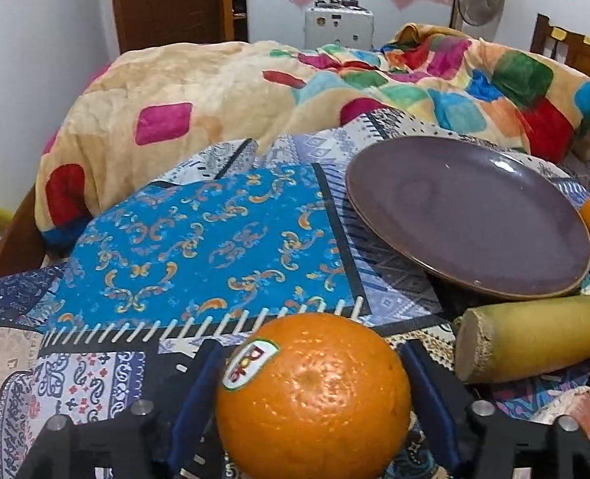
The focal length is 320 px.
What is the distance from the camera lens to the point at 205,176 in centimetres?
33.8

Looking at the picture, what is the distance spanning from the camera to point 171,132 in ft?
1.382

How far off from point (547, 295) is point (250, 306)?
15.9cm

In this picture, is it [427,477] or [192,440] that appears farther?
[427,477]

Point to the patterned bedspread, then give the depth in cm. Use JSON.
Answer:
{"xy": [210, 241], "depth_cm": 20.1}

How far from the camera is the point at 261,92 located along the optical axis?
0.464 metres

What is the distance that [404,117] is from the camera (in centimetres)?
39.3

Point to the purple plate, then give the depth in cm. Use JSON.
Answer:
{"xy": [467, 215], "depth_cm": 20.5}

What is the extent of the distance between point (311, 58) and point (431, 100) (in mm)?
457

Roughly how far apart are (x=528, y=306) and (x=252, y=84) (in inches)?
19.58

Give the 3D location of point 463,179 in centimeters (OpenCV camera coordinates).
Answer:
(14.3, -5.4, 24.0)

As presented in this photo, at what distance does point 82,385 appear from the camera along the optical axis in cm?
12.5

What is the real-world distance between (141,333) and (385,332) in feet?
0.418

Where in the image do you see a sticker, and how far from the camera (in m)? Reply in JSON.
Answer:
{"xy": [250, 364], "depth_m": 0.087}

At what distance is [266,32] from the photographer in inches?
63.67

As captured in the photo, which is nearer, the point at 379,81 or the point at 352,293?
the point at 352,293

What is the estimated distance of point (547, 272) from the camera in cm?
15.1

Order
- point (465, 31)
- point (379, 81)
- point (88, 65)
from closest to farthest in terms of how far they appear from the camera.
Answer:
point (379, 81) < point (465, 31) < point (88, 65)

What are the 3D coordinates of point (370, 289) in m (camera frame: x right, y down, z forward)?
(0.041, 0.027, 0.166)

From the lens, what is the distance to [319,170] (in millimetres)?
255
